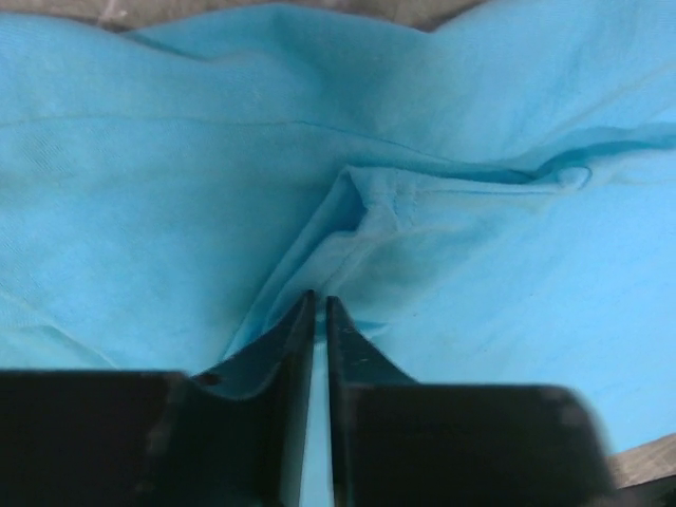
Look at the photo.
sideways offset the turquoise cloth seen at [466, 180] vs gripper
My estimate is 1.9 in right.
